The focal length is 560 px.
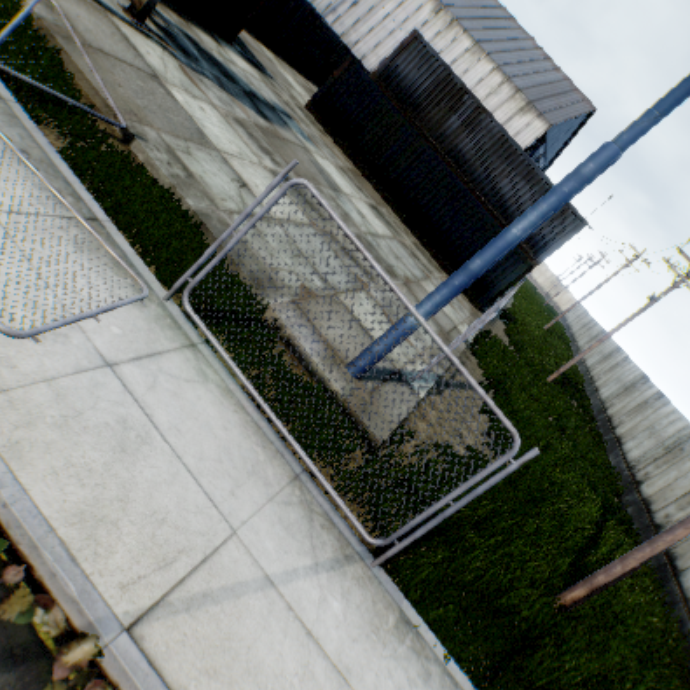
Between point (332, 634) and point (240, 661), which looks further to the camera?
point (332, 634)

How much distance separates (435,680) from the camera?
5653mm

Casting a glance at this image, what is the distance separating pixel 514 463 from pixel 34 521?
13.2ft

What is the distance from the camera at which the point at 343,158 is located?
2412cm

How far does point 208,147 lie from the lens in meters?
11.3

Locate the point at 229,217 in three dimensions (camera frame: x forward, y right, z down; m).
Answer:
(9.68, -1.95, -2.21)

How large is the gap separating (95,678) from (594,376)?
40.4 meters

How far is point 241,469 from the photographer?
18.3 feet

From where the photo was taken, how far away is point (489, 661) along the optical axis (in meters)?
6.94

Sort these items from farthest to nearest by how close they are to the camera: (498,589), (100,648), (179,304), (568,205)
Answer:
(568,205) → (498,589) → (179,304) → (100,648)

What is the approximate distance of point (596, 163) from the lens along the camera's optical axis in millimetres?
7444

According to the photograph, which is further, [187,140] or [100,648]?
[187,140]

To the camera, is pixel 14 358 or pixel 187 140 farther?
pixel 187 140

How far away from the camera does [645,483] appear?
20203 millimetres

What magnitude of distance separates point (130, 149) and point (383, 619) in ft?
25.2

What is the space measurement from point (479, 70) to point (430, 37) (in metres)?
5.37

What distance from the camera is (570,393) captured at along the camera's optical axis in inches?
1199

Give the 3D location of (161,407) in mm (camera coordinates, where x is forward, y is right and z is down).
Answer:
(5301, -1678, 574)

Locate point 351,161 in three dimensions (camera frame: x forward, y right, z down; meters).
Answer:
(25.13, 0.41, -8.35)

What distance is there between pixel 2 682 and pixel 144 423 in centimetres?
213

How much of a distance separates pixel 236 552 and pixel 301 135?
17912 mm

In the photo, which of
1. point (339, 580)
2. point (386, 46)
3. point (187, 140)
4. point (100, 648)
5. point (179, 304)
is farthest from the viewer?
point (386, 46)

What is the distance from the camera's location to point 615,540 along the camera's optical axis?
1391 cm
